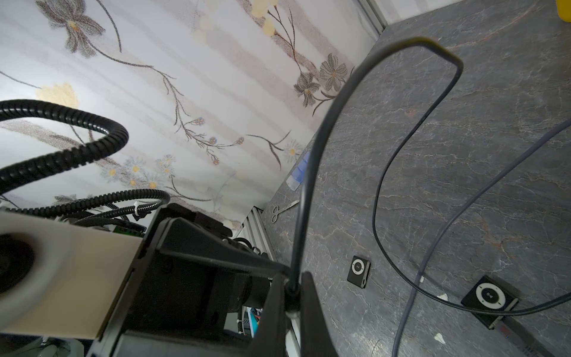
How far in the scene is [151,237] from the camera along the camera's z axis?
0.12 meters

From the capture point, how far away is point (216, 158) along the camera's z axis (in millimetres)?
652

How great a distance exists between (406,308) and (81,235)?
1.112 feet

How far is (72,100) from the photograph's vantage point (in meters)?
0.49

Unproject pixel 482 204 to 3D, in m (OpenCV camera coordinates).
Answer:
(0.249, 0.037, 0.259)

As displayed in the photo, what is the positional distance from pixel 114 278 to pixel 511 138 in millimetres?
431

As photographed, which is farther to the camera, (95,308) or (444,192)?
(444,192)

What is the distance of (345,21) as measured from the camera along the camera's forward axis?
64.2 cm

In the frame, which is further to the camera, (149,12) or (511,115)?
(149,12)

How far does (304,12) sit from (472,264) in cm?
67.2

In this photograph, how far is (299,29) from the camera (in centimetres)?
60.5

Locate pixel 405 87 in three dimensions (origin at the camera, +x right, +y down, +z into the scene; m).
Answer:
(0.259, -0.179, 0.449)

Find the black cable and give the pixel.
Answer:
(312, 154)

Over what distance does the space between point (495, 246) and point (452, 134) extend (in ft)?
0.56

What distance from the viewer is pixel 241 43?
568mm

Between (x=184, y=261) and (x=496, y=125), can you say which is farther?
(x=496, y=125)

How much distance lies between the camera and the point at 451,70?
0.38m

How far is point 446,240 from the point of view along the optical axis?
271 millimetres
